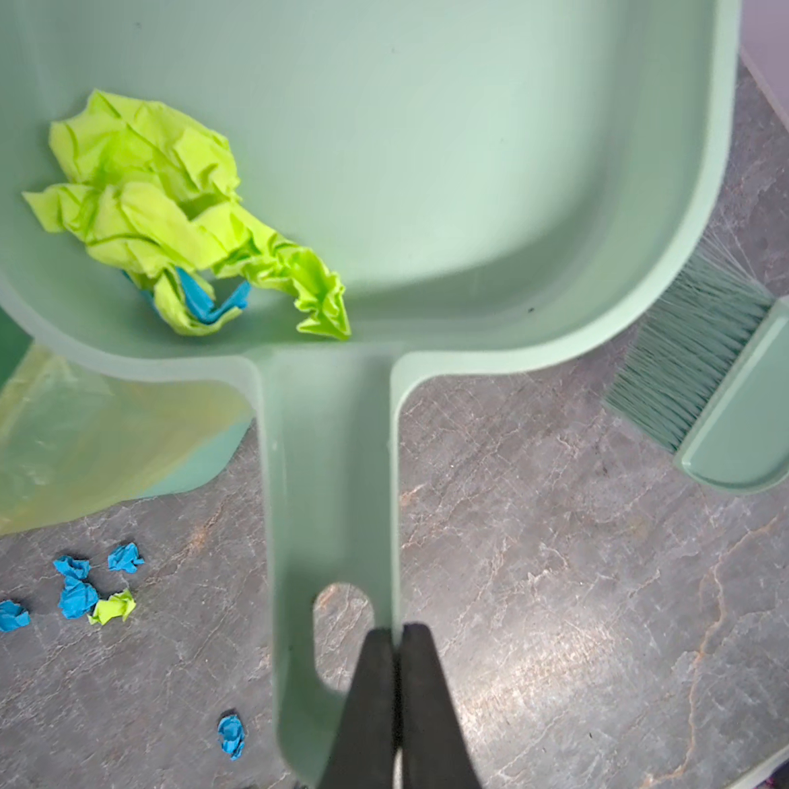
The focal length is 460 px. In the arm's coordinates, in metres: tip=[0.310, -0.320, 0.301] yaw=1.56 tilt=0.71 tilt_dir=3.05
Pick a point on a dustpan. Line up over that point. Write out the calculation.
Dustpan: at (431, 139)
Going straight down, the gripper lands at: (357, 554)
Gap right in the picture ≈ 0.012 m
Gap up in the picture ≈ 0.109 m
Picture right, in the arm's axes = (cos(yaw), sin(yaw)) = (cos(1.56), sin(1.56)) = (0.011, 1.000)
Picture up, in the arm's axes = (-sin(yaw), cos(yaw)) = (-1.000, 0.011)
Move = gap right × picture right + gap up × picture up = 0.012 × (0.011, 1.000) + 0.109 × (-1.000, 0.011) = (-0.109, 0.013) m
Target = tip + move = (0.310, -0.320) + (-0.109, 0.013) = (0.201, -0.307) m
Distance to move = √((-0.109)² + 0.013²) = 0.110 m
Lined up before the move (within 0.02 m)? 0.110 ≥ 0.02, so no
